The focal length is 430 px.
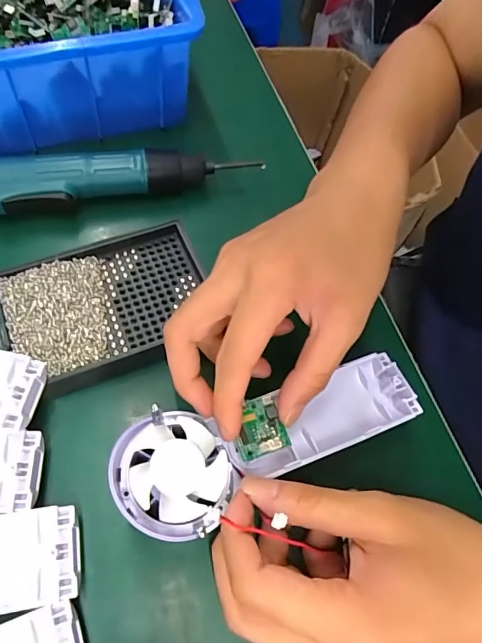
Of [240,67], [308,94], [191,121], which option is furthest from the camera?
[308,94]

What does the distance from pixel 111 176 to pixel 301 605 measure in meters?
0.289

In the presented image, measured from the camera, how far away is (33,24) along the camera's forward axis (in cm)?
34.9

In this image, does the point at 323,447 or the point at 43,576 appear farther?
the point at 323,447

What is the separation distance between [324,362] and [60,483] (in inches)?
6.62

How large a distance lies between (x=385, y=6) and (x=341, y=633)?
5.157ft

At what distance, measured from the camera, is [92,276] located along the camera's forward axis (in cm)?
28.6

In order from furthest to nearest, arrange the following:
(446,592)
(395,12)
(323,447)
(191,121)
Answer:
(395,12) → (191,121) → (323,447) → (446,592)

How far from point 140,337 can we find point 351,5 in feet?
5.309

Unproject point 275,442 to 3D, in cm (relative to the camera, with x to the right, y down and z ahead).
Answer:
(1.7, 6.3, 22.8)

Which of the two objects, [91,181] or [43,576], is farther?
[91,181]

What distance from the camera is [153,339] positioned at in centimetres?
27.3

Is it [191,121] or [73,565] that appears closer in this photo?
[73,565]

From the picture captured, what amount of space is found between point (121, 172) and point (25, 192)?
0.231ft

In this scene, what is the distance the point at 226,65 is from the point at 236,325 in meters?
0.339

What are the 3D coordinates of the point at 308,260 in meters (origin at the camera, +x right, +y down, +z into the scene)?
(0.030, -0.028, 0.207)

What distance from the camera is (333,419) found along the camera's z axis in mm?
261

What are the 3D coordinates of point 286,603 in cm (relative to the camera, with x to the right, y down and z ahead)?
(1.7, 11.2, 17.3)

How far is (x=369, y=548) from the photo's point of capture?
19.6 cm

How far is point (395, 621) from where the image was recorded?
16.8 centimetres

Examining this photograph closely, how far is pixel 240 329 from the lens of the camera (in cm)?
20.7

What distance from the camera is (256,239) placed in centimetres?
22.3

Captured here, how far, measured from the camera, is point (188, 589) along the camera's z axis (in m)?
0.226
